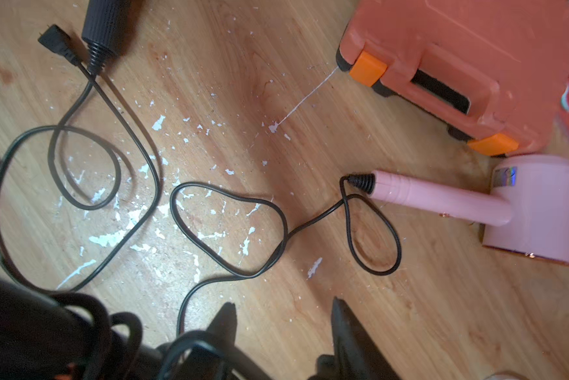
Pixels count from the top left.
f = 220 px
the plug at (53, 39) z distance from camera = 24.6cm
approach-axis distance from the fingertips to the pink hair dryer = 15.3cm
lateral gap from the fingertips to the pink hair dryer = Right: 27.6cm
forward gap from the fingertips along the tool axis to the orange tool case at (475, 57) = 22.9cm
TCP lateral offset to the plug at (53, 39) = Left: 26.3cm
the orange tool case lateral side vs the fingertips = Right
